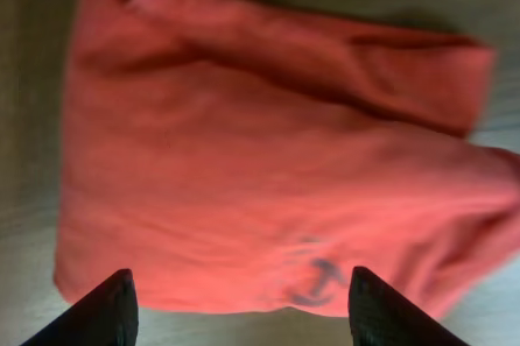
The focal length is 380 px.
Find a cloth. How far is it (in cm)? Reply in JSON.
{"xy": [274, 166], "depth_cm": 19.8}
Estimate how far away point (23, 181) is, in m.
0.234
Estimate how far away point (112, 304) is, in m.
0.077
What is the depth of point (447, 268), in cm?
22.9
